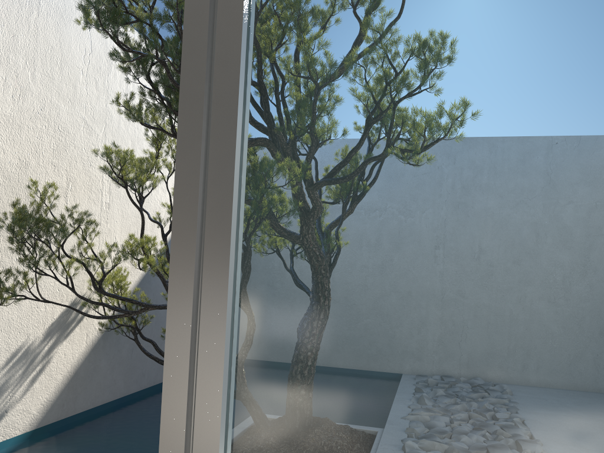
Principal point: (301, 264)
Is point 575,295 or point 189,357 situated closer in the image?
point 575,295

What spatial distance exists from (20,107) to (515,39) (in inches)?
136

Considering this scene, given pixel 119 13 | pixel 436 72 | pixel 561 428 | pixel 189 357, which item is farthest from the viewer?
pixel 119 13

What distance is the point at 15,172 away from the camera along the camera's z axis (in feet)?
10.2

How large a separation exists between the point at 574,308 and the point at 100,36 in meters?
4.23

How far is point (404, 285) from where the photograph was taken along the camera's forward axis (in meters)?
0.32

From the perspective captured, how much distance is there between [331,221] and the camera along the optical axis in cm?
33

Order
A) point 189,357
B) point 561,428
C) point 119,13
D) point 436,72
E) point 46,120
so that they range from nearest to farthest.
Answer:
point 561,428 → point 436,72 → point 189,357 → point 119,13 → point 46,120

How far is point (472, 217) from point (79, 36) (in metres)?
3.99

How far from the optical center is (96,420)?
3789mm

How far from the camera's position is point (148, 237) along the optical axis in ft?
9.80

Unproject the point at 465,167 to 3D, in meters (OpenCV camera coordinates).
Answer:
(0.10, -0.06, 0.31)

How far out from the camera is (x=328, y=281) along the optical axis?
328mm

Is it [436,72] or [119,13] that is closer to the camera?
[436,72]

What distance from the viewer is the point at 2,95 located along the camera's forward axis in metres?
2.99

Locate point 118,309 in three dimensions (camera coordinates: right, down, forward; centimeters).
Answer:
(-107, 27, 303)

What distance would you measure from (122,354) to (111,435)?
0.92 m

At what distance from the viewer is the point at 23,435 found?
326 cm

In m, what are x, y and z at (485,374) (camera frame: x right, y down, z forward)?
(0.11, 0.06, 0.30)

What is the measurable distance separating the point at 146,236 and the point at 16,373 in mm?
1206

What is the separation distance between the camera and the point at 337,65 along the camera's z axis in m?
0.33

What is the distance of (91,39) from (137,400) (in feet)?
9.30

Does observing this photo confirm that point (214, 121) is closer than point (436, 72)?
No
